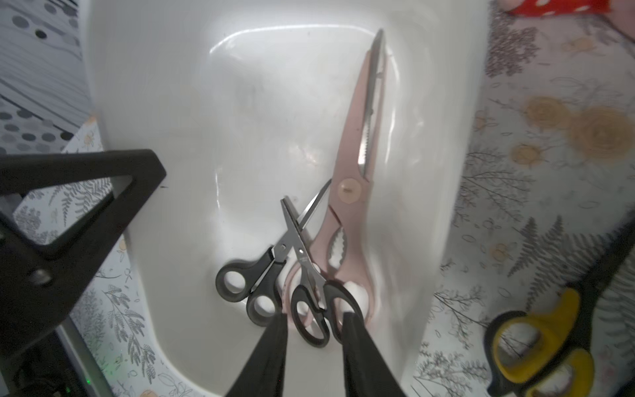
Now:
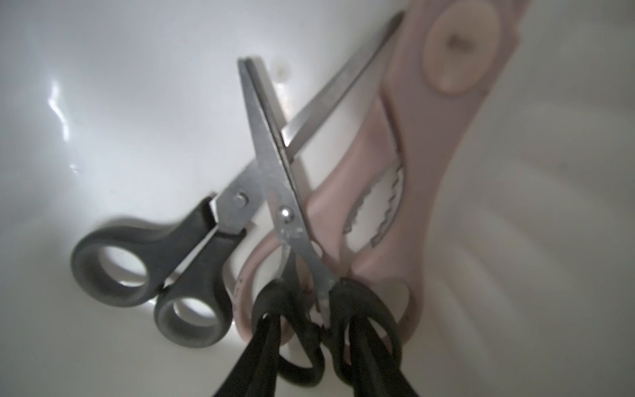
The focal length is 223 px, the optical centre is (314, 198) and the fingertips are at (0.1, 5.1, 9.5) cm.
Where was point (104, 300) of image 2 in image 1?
[226, 299]
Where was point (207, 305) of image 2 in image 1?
[270, 299]
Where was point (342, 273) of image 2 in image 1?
[329, 278]
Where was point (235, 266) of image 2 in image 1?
[282, 278]
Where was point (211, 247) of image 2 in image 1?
[272, 269]
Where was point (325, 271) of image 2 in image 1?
[320, 277]
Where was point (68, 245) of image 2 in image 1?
[215, 273]
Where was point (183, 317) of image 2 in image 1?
[260, 312]
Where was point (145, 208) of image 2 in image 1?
[244, 254]
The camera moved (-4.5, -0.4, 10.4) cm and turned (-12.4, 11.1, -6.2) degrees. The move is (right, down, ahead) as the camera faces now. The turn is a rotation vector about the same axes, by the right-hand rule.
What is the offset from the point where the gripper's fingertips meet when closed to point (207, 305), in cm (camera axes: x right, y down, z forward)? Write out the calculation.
Match in image 1: (270, 299)
Lens distortion: small, but non-square pixels can throw off triangulation
Estimated depth ~ 9.5 cm
Right of the camera ~ -4.6 cm
Down from the camera ~ 4.3 cm
Offset = (right, down, depth) - fingertips = (-4.6, 4.3, 9.5) - (0.1, 5.1, 9.5) = (-4.7, -0.8, 0.0) cm
If I closed now, would that point be between the fingertips? maybe
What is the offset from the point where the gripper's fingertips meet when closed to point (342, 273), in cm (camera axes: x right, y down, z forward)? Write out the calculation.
Match in image 1: (329, 278)
Lens distortion: small
Corrected for the turn = (329, 278) rotated by (12.4, -11.1, 6.2) degrees = (280, 226)
Disparity in x = 280 - 342 = -62 px
Pixels from centre = 280 - 314 = -34 px
Depth = (focal length * move right - pixels from centre * move ahead) / disparity = (223 * (-4.5) - (-34) * 10.4) / (-62) = (-1003.5 - (-353.6)) / (-62) = -649.9 / (-62) = 10.5 cm
Right of the camera ~ 1.3 cm
Down from the camera ~ 3.2 cm
Offset = (right, down, depth) - fingertips = (1.3, 3.2, 10.5) - (0.1, 5.1, 9.5) = (1.2, -1.9, 1.0) cm
If I closed now, would that point be between the fingertips? no
